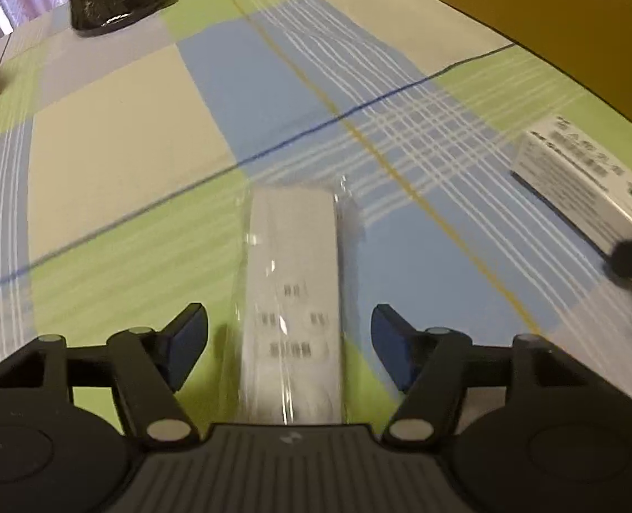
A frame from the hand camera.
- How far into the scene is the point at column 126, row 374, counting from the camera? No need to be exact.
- about 0.08 metres
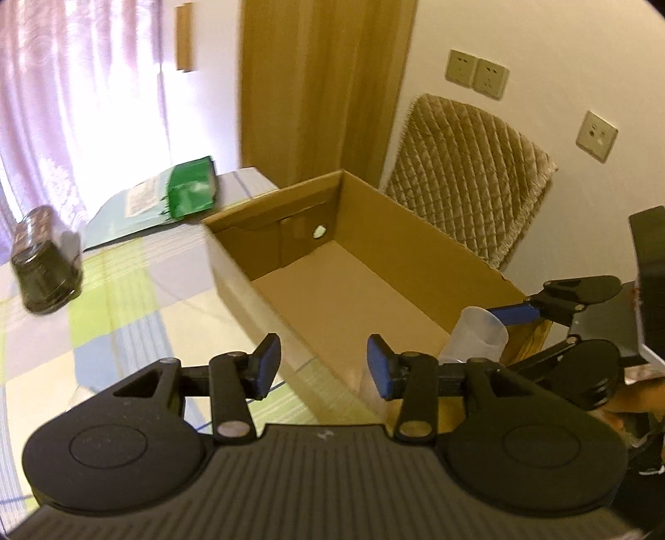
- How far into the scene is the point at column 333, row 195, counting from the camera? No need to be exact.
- about 0.43 metres
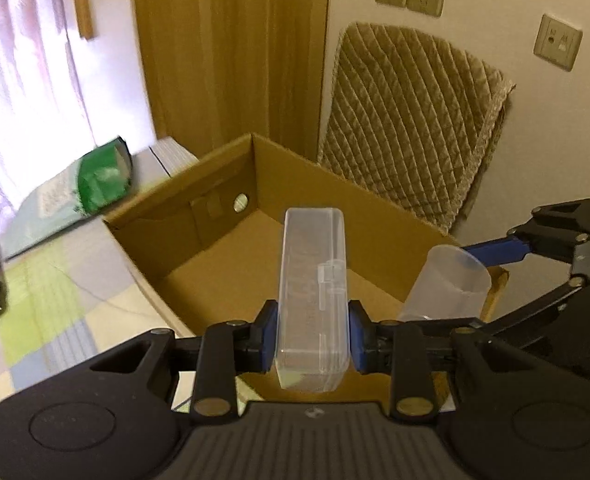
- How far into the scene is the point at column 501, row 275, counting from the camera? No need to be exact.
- about 0.27 metres
